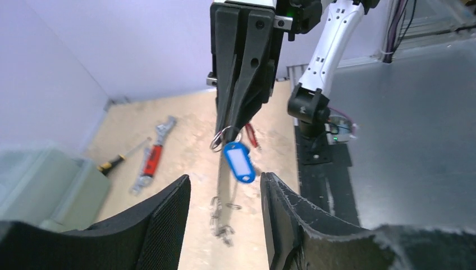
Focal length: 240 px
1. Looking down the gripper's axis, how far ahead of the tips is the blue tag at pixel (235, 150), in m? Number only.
0.057
